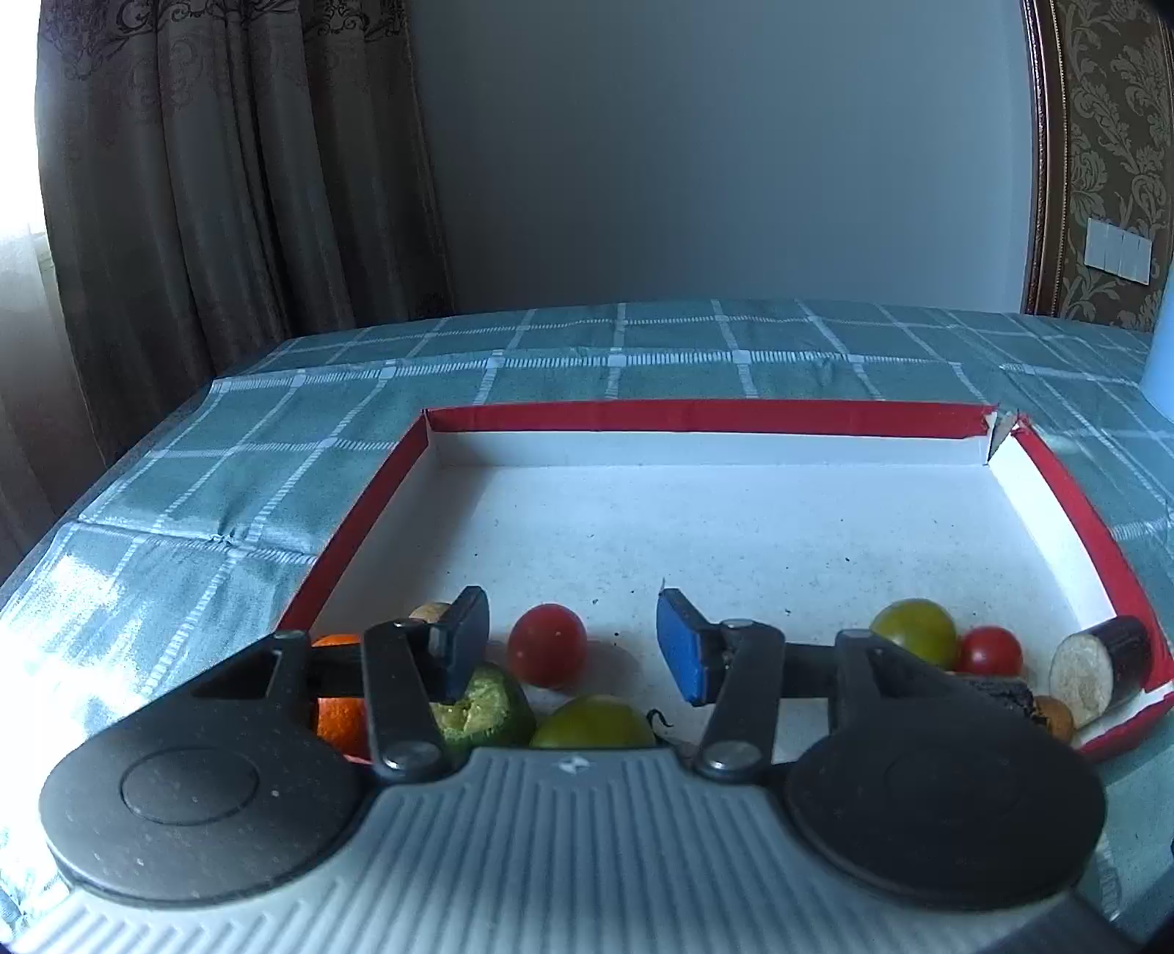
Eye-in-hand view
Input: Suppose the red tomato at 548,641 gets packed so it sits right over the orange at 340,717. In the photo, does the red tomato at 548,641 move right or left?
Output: Left
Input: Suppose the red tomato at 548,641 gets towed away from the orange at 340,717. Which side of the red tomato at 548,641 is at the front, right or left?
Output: Right
